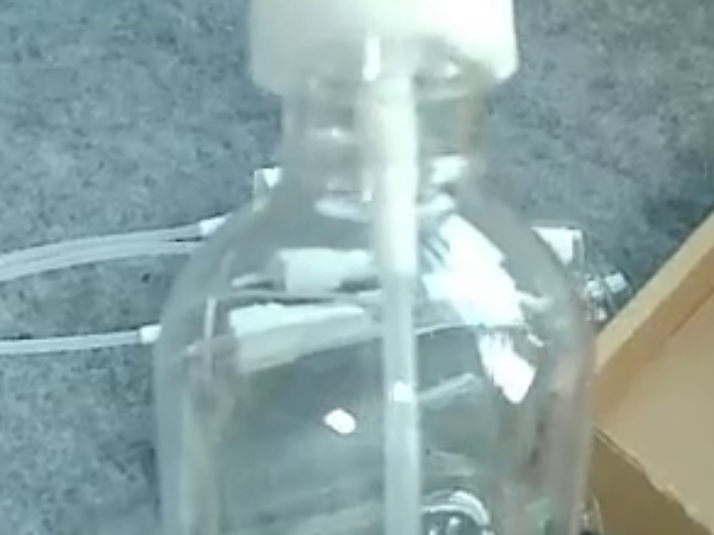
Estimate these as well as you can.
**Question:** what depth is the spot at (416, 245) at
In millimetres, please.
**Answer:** 111 millimetres.

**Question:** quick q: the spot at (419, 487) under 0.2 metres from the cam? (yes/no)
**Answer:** yes

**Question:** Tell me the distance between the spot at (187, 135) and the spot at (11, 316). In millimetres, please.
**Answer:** It comes to 73 millimetres.

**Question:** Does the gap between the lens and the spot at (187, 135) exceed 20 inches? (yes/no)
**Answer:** no

